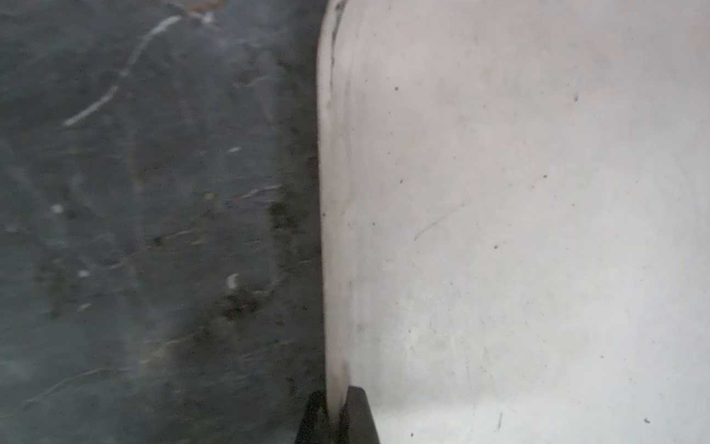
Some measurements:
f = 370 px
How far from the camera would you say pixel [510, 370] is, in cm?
roughly 10.8 centimetres
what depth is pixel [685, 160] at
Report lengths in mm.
roughly 106 millimetres
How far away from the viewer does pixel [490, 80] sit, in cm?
roughly 9.1 centimetres
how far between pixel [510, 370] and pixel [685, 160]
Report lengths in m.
roughly 0.073 metres
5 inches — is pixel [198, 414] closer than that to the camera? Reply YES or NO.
YES
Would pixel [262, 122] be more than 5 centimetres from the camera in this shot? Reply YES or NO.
YES
